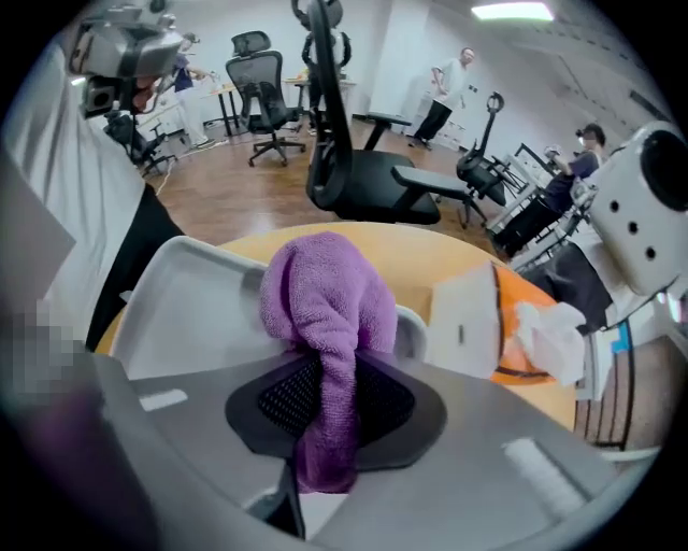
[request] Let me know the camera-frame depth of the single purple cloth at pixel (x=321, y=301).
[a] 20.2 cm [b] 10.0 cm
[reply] [b]
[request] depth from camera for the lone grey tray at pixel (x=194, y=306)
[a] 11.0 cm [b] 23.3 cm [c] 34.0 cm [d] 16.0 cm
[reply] [a]
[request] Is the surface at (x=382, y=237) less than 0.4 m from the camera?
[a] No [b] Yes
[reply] [b]
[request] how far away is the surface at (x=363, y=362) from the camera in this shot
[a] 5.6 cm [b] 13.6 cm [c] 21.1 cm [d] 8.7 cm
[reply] [d]
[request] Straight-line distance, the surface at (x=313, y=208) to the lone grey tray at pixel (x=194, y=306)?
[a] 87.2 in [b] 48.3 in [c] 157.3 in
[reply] [b]
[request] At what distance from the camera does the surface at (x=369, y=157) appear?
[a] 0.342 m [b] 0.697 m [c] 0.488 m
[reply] [b]
